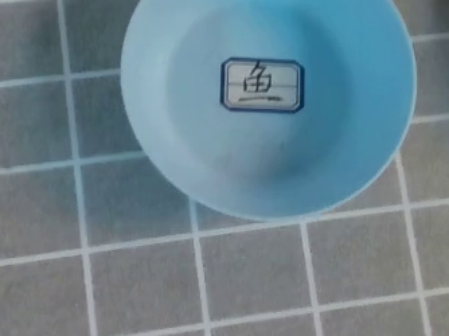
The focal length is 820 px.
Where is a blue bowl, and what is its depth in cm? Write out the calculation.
Pixel: (268, 77)
Edge pixels: (121, 76), (414, 76)
Span in pixels = 414 - 121 = 293 px
Actual span ≈ 13.3 cm
Distance = focal length × actual span / span in pixels = 820 × 13.3 / 293 = 37.2 cm
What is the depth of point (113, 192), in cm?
37.6
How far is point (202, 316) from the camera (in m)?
0.373
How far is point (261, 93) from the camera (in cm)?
39.7
